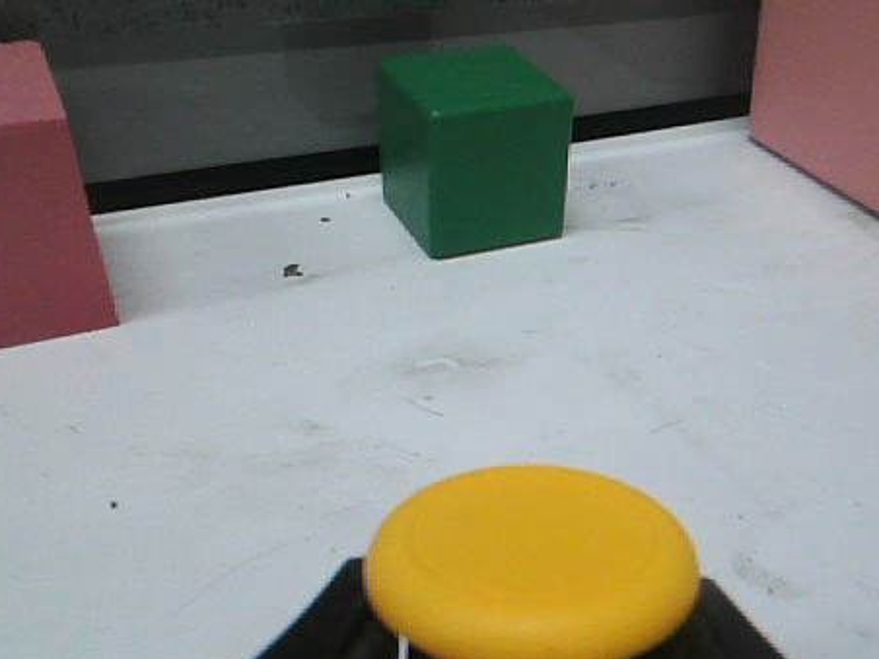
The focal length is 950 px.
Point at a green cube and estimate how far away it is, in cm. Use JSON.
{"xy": [473, 117], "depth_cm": 28.6}
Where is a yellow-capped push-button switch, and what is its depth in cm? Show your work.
Position in the image: (526, 574)
Edges: (366, 575), (699, 575)
Size in pixels = 699 − 366 = 333 px
True size ≈ 3.7 cm
Depth = focal length × true size ÷ size in pixels = 950 × 3.7 ÷ 333 = 10.6 cm
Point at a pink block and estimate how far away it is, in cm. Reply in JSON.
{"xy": [6, 251], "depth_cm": 24.5}
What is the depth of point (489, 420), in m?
0.248
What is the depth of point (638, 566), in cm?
10.5
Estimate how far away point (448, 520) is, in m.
0.111
